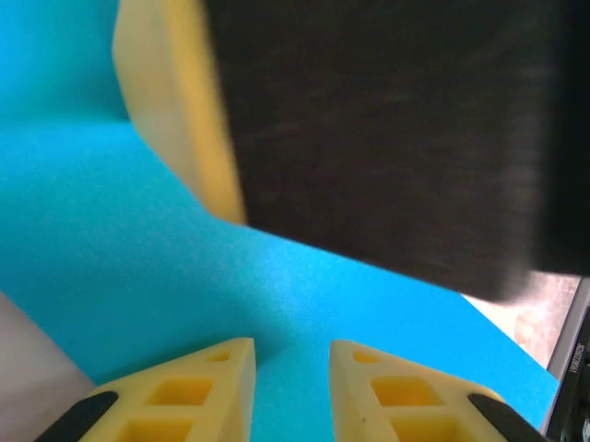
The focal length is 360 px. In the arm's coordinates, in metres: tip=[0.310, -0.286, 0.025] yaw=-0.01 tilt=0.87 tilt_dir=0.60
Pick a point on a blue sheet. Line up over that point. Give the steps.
Blue sheet: at (115, 261)
Spot straight below the gripper: (269, 347)
Gap right in the image ≈ -0.039 m
Gap up in the image ≈ 0.027 m
Image right, in the arm's axes = (cos(yaw), sin(yaw)) = (cos(-0.01), sin(-0.01)) = (1.000, -0.010)
Image up, in the arm's axes = (-sin(yaw), cos(yaw)) = (0.010, 1.000)
Move = gap right × image right + gap up × image up = -0.039 × (1.000, -0.010) + 0.027 × (0.010, 1.000) = (-0.039, 0.027) m
Goal = tip + move = (0.310, -0.286) + (-0.039, 0.027) = (0.271, -0.259) m
Length of the move = √((-0.039)² + 0.027²) = 0.047 m
Already lined up (within 0.02 m)? 0.047 ≥ 0.02, so no
